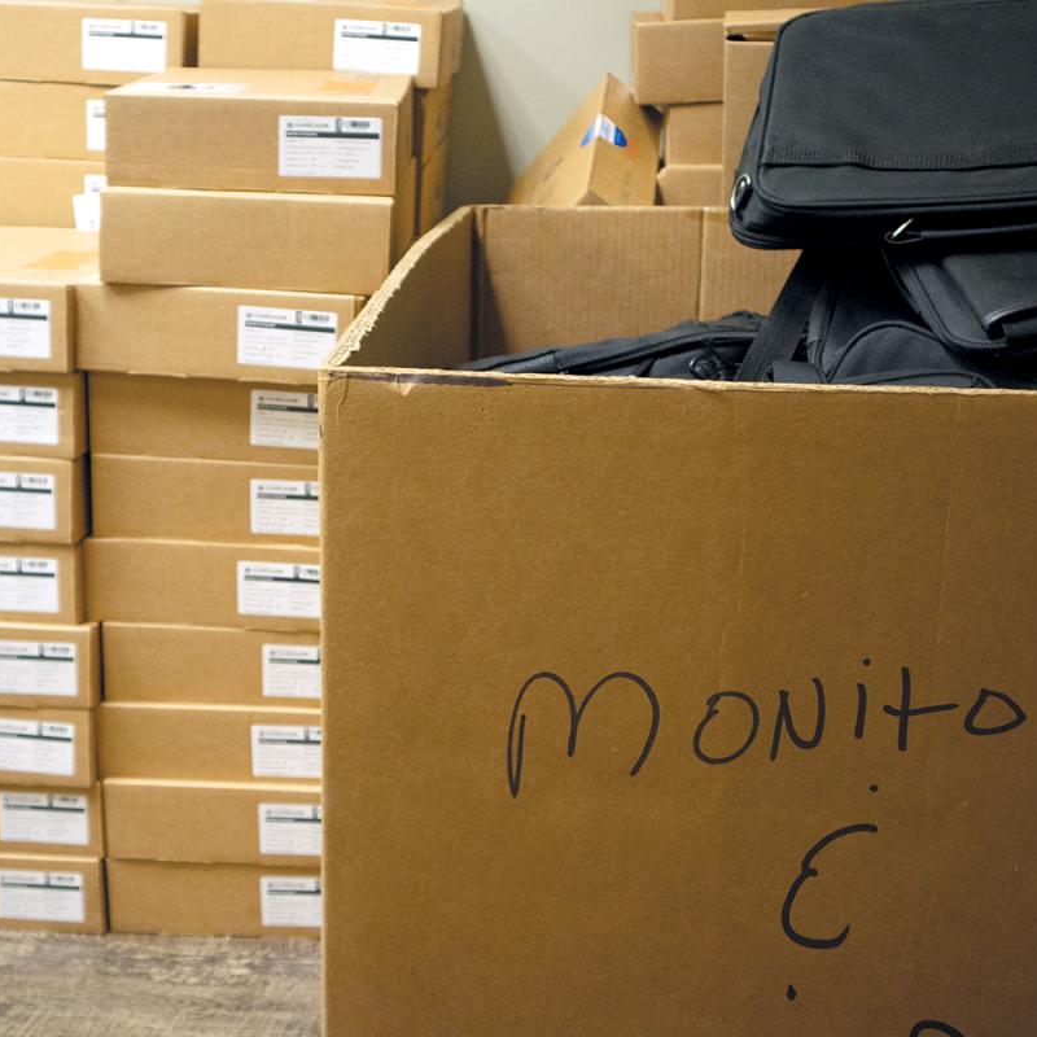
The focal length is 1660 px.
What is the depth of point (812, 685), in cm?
146.4
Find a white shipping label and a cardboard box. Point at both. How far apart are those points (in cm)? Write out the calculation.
White shipping label: pixel (284, 336), depth ≈ 240.6 cm
Cardboard box: pixel (261, 131), depth ≈ 234.5 cm
Difference across the image ≈ 28.5 cm
Depth difference = 240.6 - 234.5 = 6.1 cm
Distance = √(difference across the image² + depth difference²) = √(28.5² + 6.1²) = 29.1 cm
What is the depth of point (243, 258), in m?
2.382
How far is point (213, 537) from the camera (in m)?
2.585
